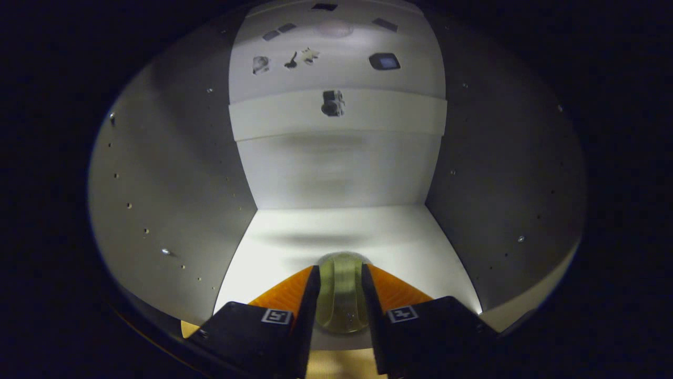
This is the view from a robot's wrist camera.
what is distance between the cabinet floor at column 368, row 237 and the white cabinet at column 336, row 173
0.122 m
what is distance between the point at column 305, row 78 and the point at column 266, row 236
0.274 m
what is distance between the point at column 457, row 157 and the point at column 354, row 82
0.190 m
